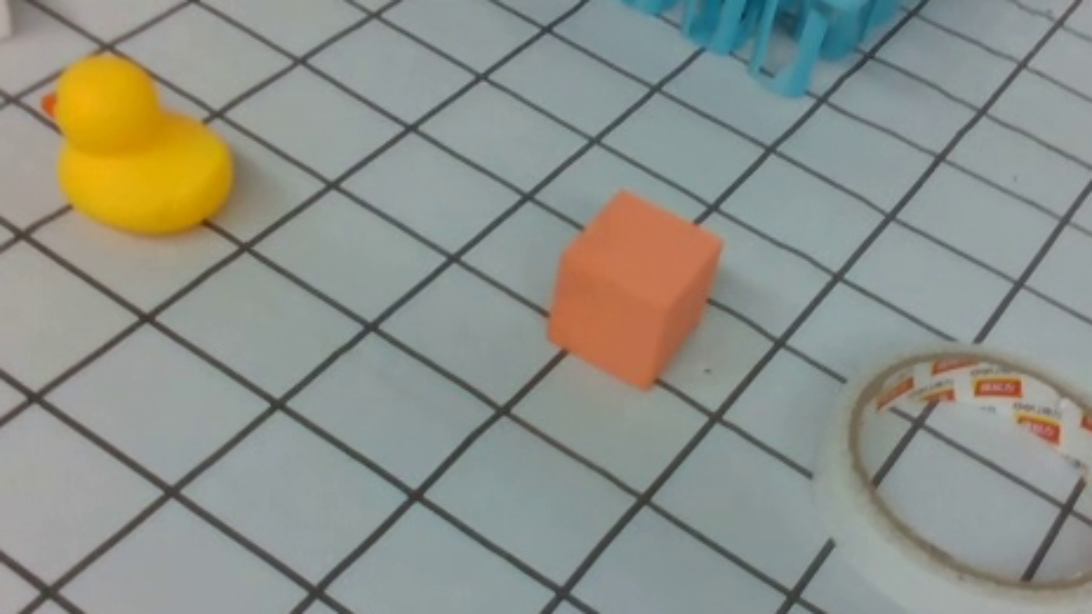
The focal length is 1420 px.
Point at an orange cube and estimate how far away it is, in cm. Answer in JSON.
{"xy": [638, 269], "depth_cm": 40.2}
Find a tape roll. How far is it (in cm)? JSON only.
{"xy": [977, 603], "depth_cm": 38.0}
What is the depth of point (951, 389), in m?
0.439
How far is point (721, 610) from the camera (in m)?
0.380
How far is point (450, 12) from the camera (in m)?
0.527
